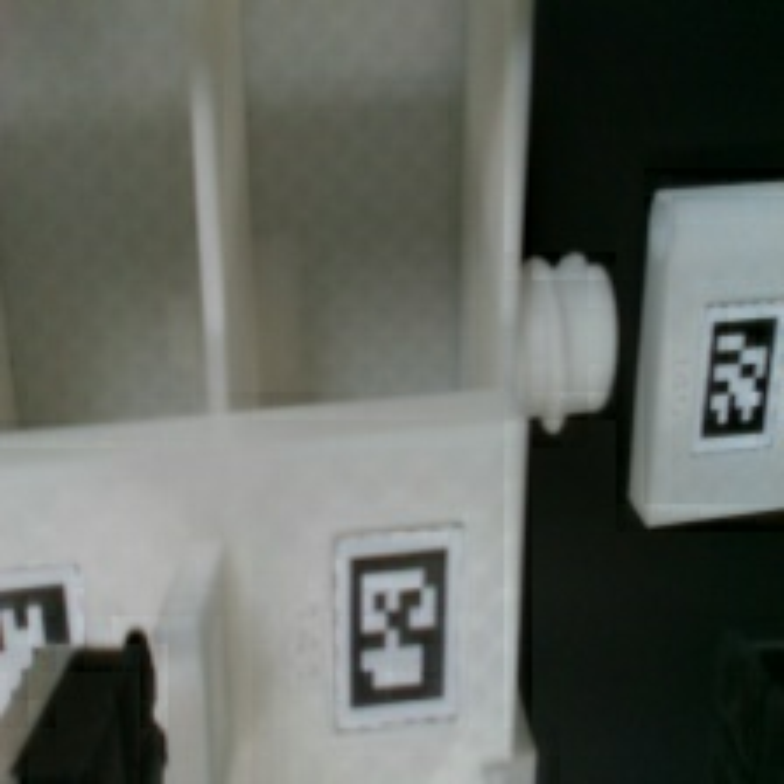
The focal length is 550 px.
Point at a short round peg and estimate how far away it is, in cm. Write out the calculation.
Position in the image: (561, 341)
Edges: (519, 343), (617, 343)
Apparent span = 617 - 519 = 98 px
Physical span ~ 2.3 cm
Depth = focal length * physical span / apparent span = 550 * 2.3 / 98 = 12.9 cm
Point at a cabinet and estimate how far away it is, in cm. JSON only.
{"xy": [316, 456], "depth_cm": 11.9}
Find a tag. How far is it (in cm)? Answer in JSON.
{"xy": [397, 631], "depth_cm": 12.7}
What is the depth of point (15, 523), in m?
0.12
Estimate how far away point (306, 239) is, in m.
0.16
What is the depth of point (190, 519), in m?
0.12
